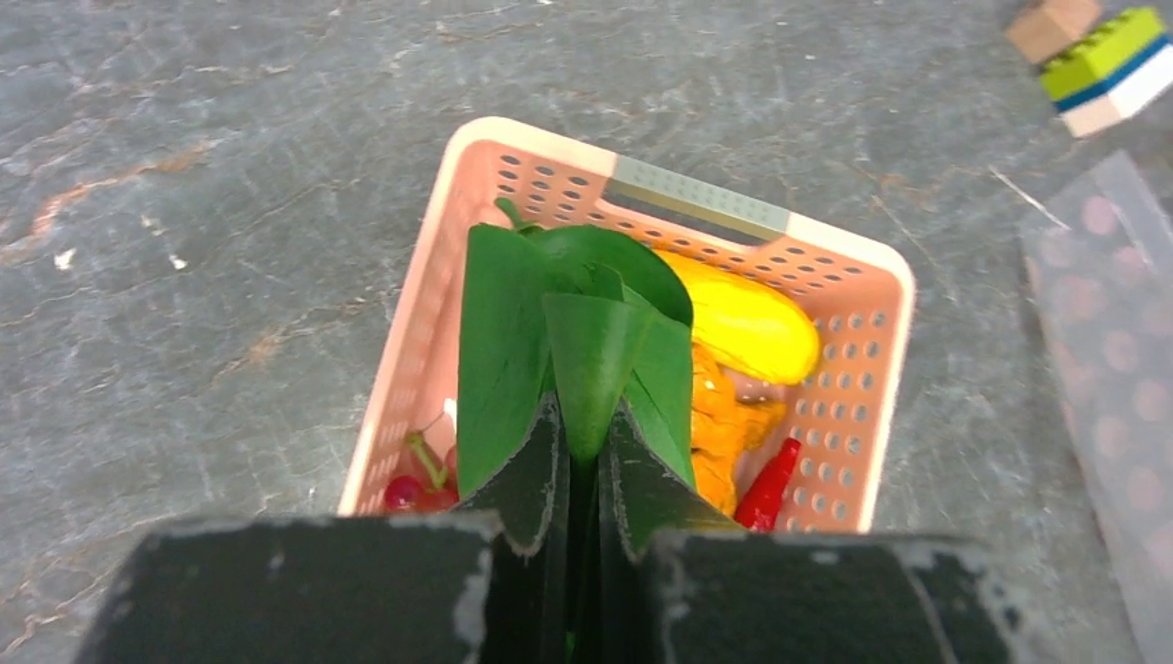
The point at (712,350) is 38 millimetres above the table.
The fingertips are 166 millimetres off the table.
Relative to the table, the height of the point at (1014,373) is 0 millimetres.
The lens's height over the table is 314 millimetres.
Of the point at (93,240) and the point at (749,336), the point at (749,336) is higher.
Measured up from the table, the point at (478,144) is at 80 millimetres.
